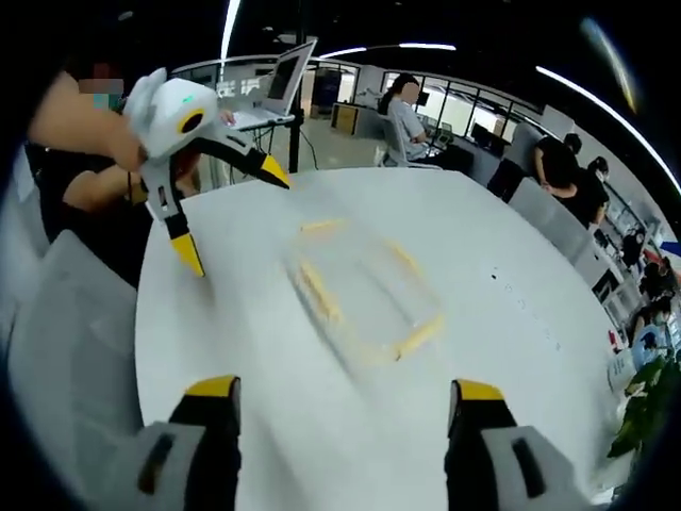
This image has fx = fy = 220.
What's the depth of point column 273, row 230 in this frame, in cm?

36.8 centimeters.

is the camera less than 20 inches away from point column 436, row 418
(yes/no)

Yes.

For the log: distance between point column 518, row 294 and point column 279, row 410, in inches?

17.6 inches.

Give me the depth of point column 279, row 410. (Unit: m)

0.180 meters.

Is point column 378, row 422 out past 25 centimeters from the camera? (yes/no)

No.

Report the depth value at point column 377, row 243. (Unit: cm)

37.6 centimeters.

